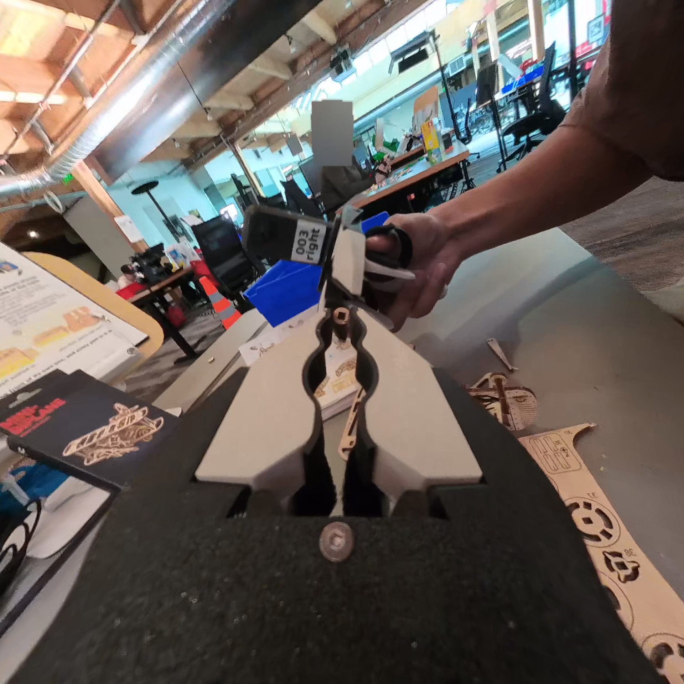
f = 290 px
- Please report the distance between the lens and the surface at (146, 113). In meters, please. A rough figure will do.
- Roughly 4.05 meters
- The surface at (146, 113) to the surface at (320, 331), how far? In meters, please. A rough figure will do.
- Roughly 5.79 meters
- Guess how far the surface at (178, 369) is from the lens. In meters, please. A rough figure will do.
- Roughly 2.95 meters
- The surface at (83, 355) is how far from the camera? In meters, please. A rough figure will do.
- Roughly 0.38 meters
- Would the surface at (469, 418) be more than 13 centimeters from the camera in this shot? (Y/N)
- N
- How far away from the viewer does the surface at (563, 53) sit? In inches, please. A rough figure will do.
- Roughly 150 inches
